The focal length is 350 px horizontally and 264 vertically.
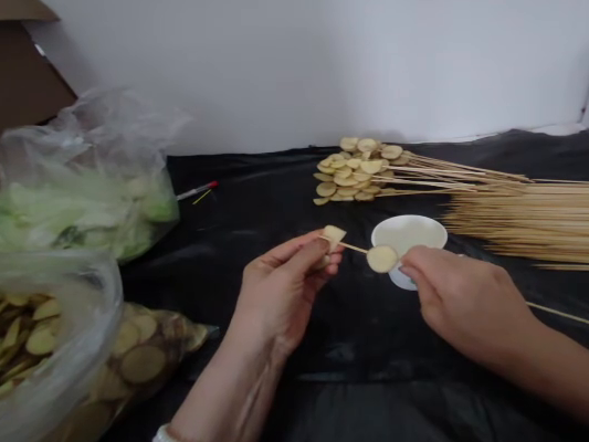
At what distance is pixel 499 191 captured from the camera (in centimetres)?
45.0

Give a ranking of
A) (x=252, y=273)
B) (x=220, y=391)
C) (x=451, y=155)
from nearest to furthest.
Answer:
1. (x=220, y=391)
2. (x=252, y=273)
3. (x=451, y=155)

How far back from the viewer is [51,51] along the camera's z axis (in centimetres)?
57.2

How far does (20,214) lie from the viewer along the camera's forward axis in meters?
0.426

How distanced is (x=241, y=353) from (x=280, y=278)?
0.064m

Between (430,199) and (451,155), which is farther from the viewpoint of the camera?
(451,155)

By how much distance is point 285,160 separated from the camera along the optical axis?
711 mm

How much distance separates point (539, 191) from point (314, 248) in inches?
13.49

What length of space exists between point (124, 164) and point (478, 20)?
67.1 cm

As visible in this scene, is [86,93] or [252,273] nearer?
[252,273]

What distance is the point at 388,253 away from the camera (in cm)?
31.6

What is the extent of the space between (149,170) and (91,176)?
60mm

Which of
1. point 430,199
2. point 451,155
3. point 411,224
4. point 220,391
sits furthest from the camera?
point 451,155

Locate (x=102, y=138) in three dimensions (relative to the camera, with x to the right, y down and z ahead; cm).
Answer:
(-22.9, -13.5, 44.8)

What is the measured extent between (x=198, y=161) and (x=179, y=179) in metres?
0.081

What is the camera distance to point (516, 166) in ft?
1.614

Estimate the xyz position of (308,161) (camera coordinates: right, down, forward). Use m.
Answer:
(0.028, -0.158, 0.698)

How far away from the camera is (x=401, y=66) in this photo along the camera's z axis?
0.584 m

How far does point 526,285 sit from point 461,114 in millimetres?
461

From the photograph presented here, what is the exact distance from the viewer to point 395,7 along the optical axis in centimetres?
52.6

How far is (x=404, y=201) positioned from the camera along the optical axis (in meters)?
0.502

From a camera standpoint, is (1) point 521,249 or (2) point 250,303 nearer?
(2) point 250,303

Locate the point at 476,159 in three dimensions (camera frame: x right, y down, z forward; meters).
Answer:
(0.310, -0.132, 0.536)
